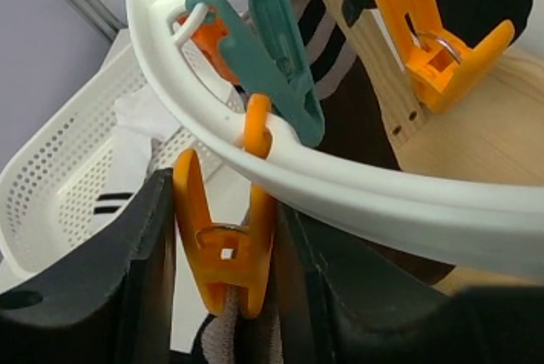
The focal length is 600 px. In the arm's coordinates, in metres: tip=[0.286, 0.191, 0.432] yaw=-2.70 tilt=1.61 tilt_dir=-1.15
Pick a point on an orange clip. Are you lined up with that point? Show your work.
Orange clip: at (227, 249)
Spot straight below the gripper: (225, 187)
Offset right in the picture ~ -0.004 m
Offset up in the picture ~ -0.011 m
Picture right, in the arm's axes = (cos(yaw), sin(yaw)) = (cos(-2.70), sin(-2.70)) = (-0.904, -0.427)
Picture up, in the arm's axes = (-sin(yaw), cos(yaw)) = (0.427, -0.904)
Move = offset right * picture right + offset up * picture up = -0.004 * (-0.904, -0.427) + (-0.011) * (0.427, -0.904) = (-0.001, 0.012) m
Target = tip + move = (0.286, 0.191) + (-0.001, 0.012) = (0.285, 0.203) m
Length of the move = sqrt((-0.001)**2 + 0.012**2) = 0.012 m
Lined up (within 0.02 m)? 0.012 < 0.02, so yes
